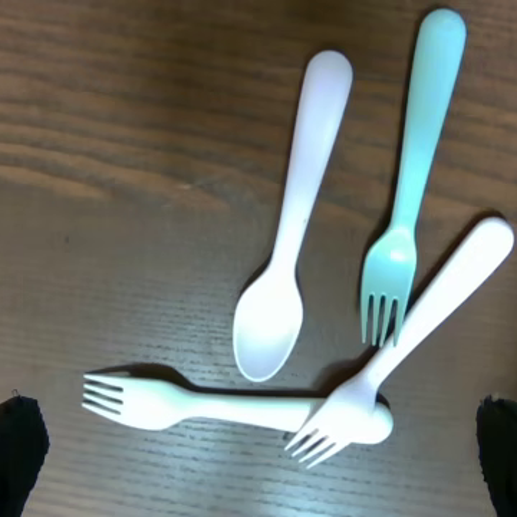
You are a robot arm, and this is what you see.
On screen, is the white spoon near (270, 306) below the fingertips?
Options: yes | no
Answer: no
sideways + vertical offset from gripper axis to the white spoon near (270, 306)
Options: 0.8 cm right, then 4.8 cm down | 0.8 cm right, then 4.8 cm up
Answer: 0.8 cm right, then 4.8 cm down
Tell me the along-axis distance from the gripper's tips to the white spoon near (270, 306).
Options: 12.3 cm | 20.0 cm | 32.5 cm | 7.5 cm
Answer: 12.3 cm
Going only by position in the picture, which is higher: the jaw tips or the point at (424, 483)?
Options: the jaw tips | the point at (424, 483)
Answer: the jaw tips
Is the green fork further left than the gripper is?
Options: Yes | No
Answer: No
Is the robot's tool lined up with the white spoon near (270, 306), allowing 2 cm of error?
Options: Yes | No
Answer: No
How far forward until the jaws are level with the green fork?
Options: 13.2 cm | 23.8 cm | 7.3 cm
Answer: 13.2 cm
